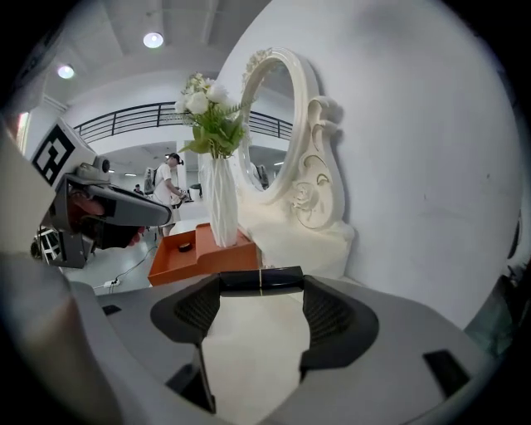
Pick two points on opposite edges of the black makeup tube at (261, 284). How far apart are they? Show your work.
Physical span: about 2.1 cm
Edge pixels: (260, 269), (262, 295)
Apparent span = sqrt((262 - 260)^2 + (295 - 269)^2) = 26 px
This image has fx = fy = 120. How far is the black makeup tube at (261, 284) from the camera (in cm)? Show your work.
Depth = focal length * physical span / apparent span = 120 * 2.1 / 26 = 9.7 cm
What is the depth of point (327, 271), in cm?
19.7
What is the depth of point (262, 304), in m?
0.21
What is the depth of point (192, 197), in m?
2.64
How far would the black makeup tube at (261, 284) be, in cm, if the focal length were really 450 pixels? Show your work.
Depth = focal length * physical span / apparent span = 450 * 2.1 / 26 = 36.3 cm
